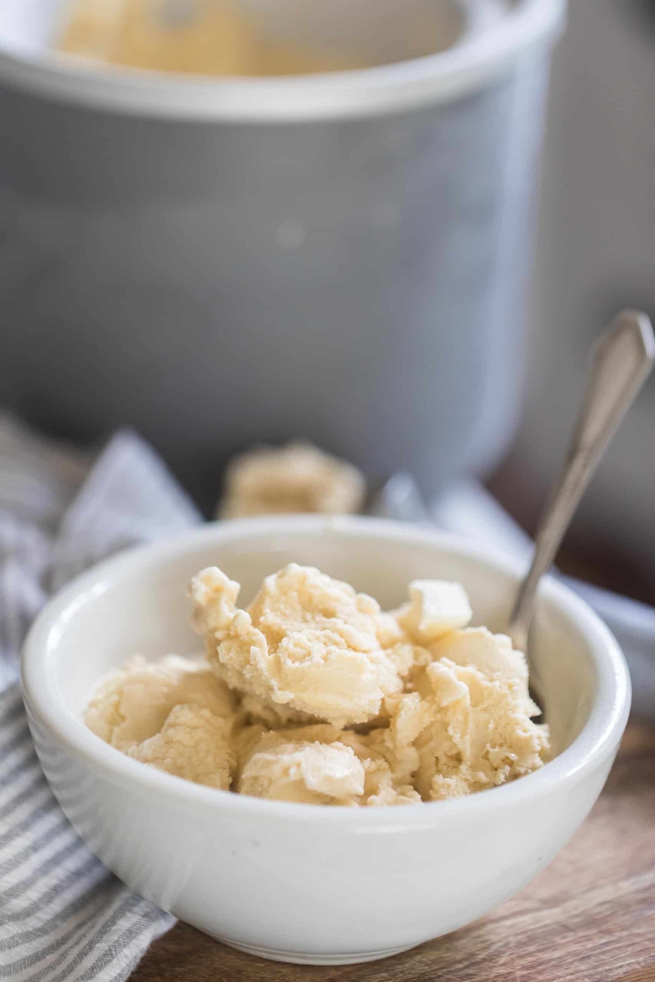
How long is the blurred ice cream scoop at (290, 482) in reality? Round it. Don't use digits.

Five centimetres

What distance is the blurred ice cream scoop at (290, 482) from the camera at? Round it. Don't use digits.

Fifty-seven centimetres

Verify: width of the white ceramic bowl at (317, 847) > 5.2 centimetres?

Yes

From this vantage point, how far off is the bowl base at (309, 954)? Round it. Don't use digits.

Thirty-five centimetres

